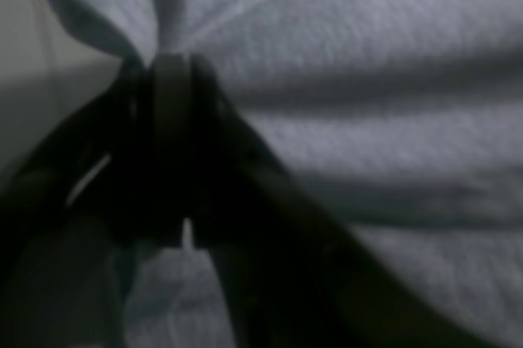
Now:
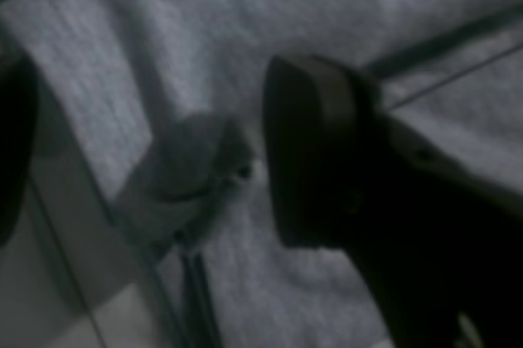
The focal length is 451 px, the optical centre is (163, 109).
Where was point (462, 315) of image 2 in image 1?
on the gripper
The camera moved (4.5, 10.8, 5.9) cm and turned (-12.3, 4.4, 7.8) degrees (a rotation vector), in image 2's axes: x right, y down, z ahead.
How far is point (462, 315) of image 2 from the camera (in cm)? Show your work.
Match in image 1: it moves with the camera, so can't triangulate
Estimated depth: about 6.4 cm
